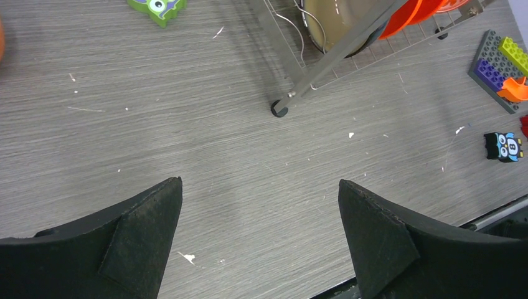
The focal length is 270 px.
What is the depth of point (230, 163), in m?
0.341
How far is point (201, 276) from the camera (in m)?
0.309
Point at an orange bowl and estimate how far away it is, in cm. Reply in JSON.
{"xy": [402, 17], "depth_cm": 33.7}
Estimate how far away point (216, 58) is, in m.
0.360
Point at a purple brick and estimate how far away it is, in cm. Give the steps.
Position in the image: (484, 71)
Edges: (476, 63), (502, 87)
Size in pixels = √((502 - 476)² + (87 - 63)²) = 35 px
Real size ≈ 6.7 cm
Depth = focal length · real size / size in pixels = 270 · 6.7 / 35 = 51.7 cm
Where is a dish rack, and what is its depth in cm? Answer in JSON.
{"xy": [314, 68], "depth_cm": 26.2}
